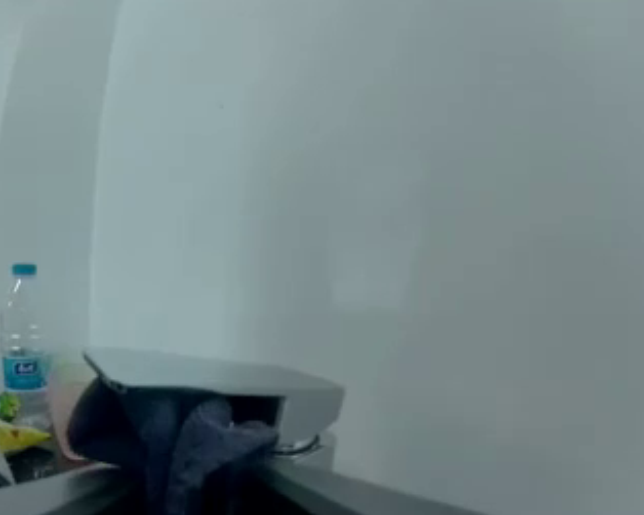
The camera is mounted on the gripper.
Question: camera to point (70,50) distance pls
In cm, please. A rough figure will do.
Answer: It's roughly 45cm from the lens.

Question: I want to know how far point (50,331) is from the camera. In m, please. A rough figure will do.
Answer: That's 0.39m.

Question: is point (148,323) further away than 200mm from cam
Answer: Yep.

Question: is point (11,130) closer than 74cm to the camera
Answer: Yep.

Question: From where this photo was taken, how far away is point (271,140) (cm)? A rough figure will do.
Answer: The camera is 23cm from point (271,140).

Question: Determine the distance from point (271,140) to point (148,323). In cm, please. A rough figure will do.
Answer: Best guess: 24cm.

